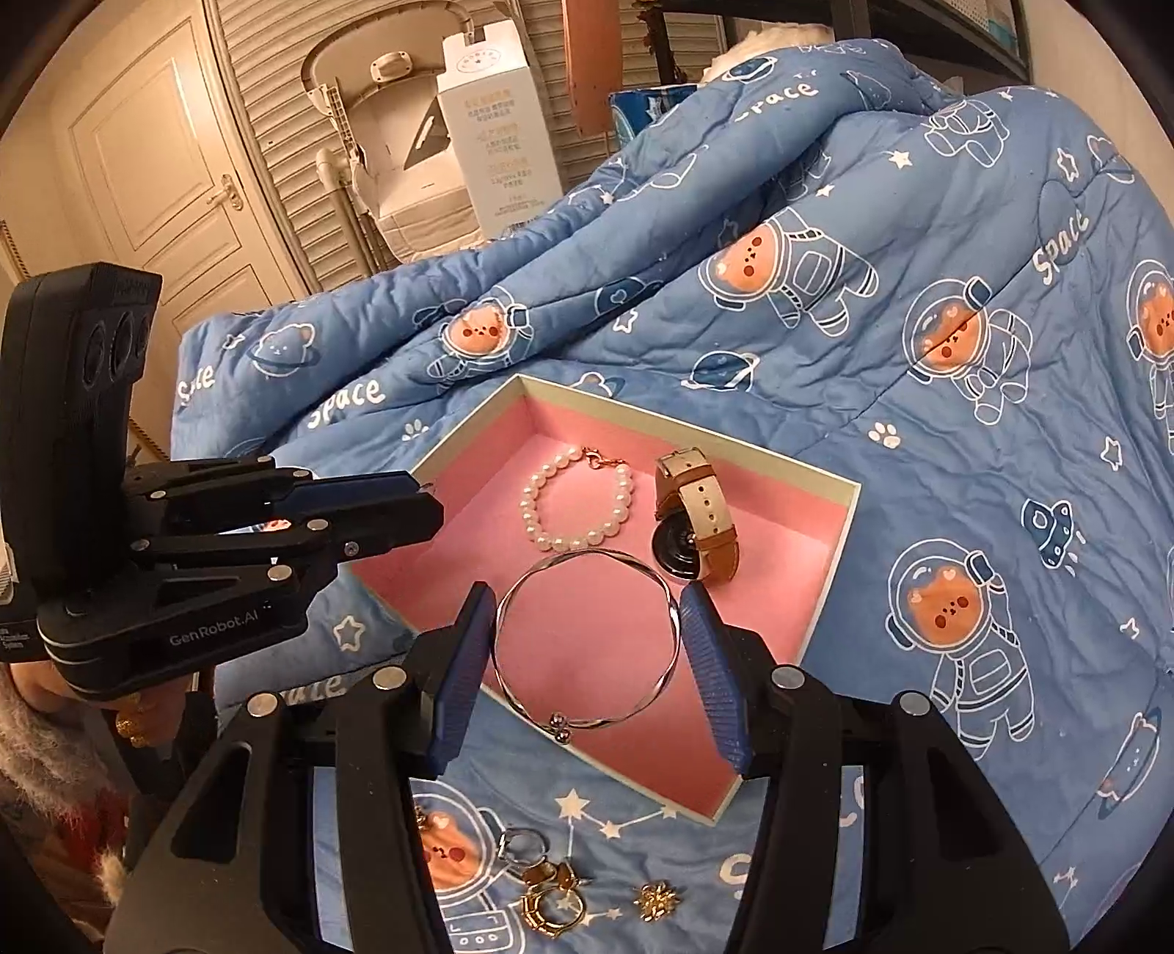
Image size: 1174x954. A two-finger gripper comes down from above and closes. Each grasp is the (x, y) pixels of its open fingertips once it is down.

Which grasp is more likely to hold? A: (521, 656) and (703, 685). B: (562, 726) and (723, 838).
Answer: B

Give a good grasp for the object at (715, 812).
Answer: [[631, 823], [656, 751]]

